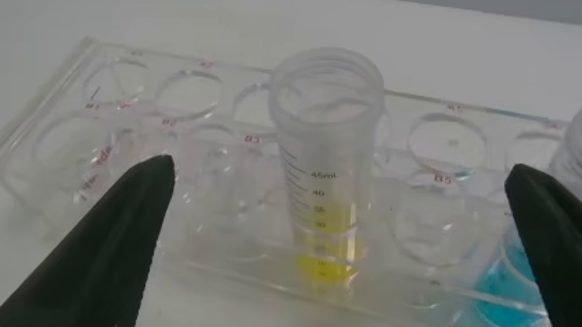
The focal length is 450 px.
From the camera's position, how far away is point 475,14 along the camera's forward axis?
33.7cm

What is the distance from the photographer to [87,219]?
9.2 centimetres

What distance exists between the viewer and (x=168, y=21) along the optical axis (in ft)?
1.159

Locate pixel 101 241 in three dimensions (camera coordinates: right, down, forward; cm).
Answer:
(-3.6, 1.5, 8.6)

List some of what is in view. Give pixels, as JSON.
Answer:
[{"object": "clear tube rack", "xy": [276, 162]}]

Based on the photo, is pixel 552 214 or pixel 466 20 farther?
pixel 466 20

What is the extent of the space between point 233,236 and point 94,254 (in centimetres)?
14.0

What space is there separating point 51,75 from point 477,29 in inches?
11.92

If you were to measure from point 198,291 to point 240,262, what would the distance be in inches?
0.95

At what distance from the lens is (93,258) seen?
8.2cm

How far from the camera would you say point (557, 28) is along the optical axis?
0.322 meters

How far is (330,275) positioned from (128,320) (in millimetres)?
107

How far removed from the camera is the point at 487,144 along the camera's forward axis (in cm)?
26.1

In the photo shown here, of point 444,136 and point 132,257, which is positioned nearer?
point 132,257

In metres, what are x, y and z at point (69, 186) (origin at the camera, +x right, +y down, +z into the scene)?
(-0.126, 0.013, 0.259)

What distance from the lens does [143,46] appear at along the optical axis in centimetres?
33.8

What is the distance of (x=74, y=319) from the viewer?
7.0 centimetres

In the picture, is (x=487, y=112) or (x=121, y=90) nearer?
(x=487, y=112)
